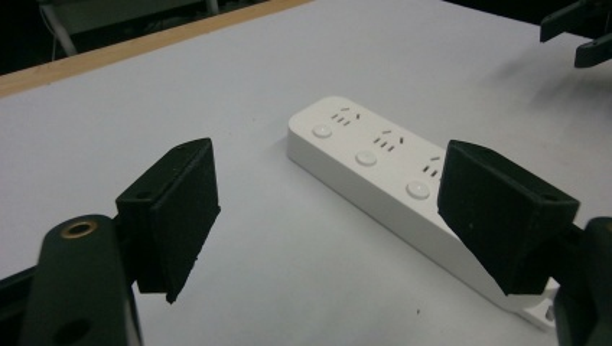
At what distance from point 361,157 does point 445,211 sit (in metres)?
0.123

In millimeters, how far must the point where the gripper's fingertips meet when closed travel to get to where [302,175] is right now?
144

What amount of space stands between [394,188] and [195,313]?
0.142m

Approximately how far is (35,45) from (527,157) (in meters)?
1.919

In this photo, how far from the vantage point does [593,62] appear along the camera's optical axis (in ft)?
0.932

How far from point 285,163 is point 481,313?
6.73 inches

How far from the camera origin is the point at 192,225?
8.8cm

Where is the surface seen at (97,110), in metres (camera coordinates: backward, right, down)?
(-0.311, -0.209, -0.063)

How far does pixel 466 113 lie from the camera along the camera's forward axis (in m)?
0.324

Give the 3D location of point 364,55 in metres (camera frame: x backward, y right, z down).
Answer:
(-0.413, 0.077, -0.156)

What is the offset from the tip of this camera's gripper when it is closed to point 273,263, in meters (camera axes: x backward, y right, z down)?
(-0.088, -0.031, 0.055)

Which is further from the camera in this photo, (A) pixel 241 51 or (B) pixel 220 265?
(A) pixel 241 51

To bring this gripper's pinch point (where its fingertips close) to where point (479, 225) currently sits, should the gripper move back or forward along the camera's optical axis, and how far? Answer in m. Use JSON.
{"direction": "back", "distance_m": 0.024}

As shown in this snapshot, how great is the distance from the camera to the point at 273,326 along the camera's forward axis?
17.2 cm

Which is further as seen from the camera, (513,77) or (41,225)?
(513,77)

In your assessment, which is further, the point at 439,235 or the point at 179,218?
the point at 439,235

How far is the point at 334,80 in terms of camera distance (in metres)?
0.366

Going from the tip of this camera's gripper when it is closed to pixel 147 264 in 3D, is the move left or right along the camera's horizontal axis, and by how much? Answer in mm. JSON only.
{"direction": "left", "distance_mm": 47}

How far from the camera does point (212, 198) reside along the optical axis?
0.340 ft

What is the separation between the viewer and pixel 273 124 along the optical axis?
30.2 cm

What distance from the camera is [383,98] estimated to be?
340mm

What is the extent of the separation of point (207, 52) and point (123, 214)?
386 mm

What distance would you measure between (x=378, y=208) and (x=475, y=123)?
17.0 cm

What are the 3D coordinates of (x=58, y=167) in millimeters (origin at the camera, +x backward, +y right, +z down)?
(-254, -203, -4)

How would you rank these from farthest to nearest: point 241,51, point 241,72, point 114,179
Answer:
1. point 241,51
2. point 241,72
3. point 114,179

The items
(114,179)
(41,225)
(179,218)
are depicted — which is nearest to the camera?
(179,218)

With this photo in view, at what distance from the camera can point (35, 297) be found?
0.169ft
